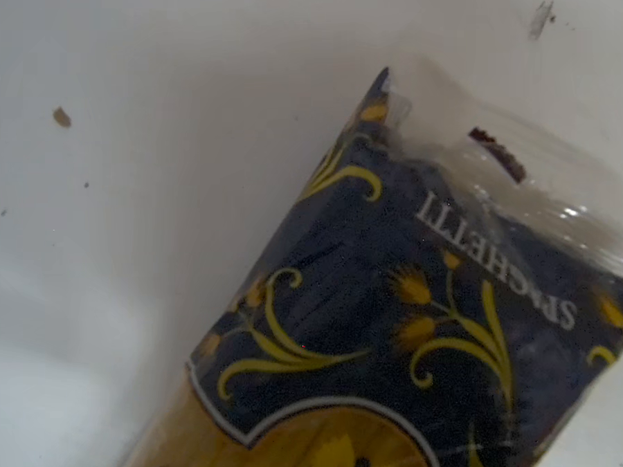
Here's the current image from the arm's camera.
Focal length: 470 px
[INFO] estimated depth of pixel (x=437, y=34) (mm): 112
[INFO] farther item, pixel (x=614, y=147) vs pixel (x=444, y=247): pixel (x=614, y=147)
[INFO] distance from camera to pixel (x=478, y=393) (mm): 93
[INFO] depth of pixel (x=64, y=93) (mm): 114
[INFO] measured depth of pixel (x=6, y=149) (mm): 115
